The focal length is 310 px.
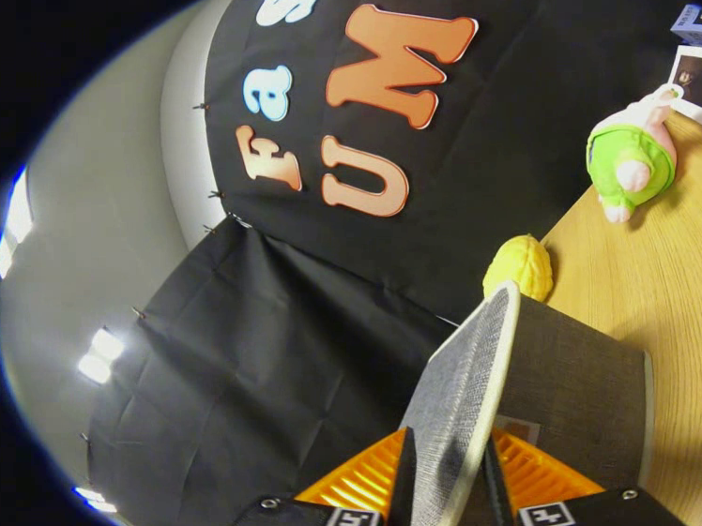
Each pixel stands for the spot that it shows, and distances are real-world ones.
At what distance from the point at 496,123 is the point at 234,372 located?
1187 mm

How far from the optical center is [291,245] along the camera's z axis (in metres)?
1.439

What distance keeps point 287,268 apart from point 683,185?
133.6 cm

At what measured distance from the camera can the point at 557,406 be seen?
12.6 centimetres

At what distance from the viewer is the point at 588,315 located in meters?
0.303

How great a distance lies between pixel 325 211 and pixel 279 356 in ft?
2.040

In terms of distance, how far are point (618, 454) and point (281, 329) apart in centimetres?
114.6

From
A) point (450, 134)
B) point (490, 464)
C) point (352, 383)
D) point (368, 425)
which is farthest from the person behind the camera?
point (352, 383)

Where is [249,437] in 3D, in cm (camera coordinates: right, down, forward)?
(-40.7, 64.5, 86.3)

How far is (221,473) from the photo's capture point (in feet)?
2.507

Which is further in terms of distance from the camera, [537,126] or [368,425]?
[368,425]

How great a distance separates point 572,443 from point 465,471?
0.275 feet

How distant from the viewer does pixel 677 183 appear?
0.645 feet

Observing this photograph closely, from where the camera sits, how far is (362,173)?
879mm

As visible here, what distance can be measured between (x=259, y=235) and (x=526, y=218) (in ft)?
3.922

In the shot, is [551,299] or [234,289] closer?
[551,299]

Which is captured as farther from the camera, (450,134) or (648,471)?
(450,134)

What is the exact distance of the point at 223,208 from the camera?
5.181 feet

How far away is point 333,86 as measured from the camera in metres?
0.683

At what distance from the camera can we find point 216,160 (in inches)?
50.35

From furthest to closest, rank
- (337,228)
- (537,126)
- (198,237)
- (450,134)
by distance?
(198,237) → (337,228) → (450,134) → (537,126)

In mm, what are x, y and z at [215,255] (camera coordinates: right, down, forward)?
(-670, -62, 1402)

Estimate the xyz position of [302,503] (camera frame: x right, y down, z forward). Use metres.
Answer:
(-0.023, 0.080, 0.065)
